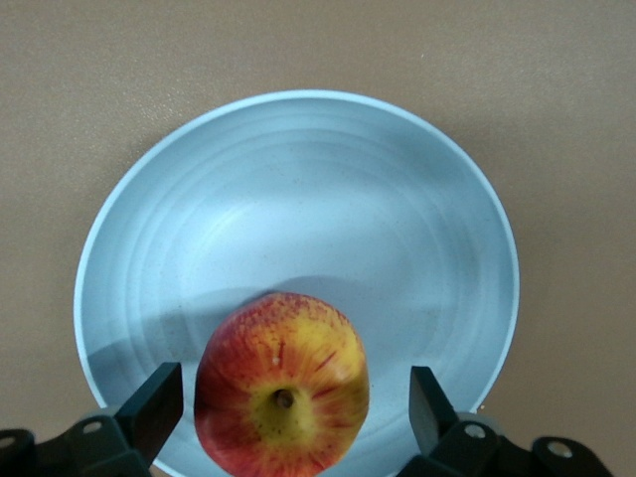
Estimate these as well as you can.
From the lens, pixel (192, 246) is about 18 centimeters away.
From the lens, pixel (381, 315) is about 20 centimeters away.
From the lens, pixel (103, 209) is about 15 centimeters away.
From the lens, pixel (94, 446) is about 10 centimeters away.
